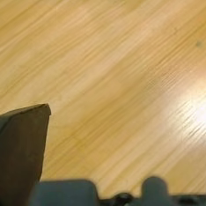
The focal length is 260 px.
What's the camera's distance to pixel (11,106) (mm)? Digits only. 294
What's the distance to pixel (204,73) from the camera position (mm)? Digits only. 297
What's the camera depth reading for pixel (54,95) (mm)? Digits only. 295
How far back from the lens is pixel (198,47) (mm)? Digits only. 305
